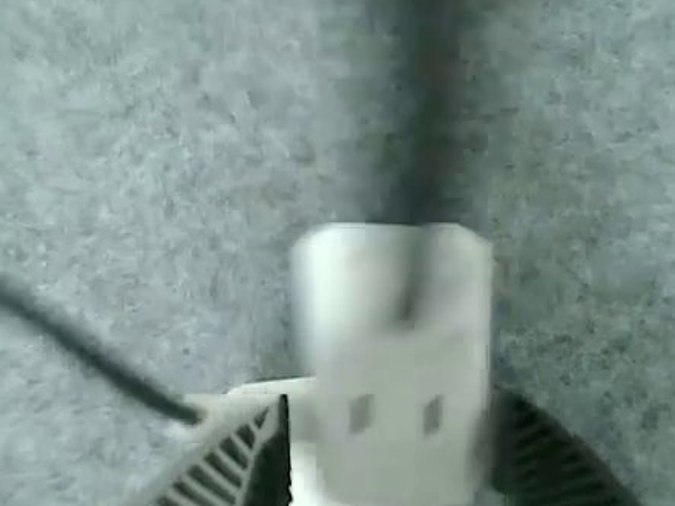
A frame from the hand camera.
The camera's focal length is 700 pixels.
(1) Depth of pixel (510, 325) from the viewer?
Solution: 5.7in
(2) Depth of pixel (134, 443) from the viewer?
Solution: 6.6in
(3) Depth of pixel (109, 492) from the viewer?
Solution: 6.6in
(4) Depth of pixel (240, 338) from the viewer?
Solution: 6.5in
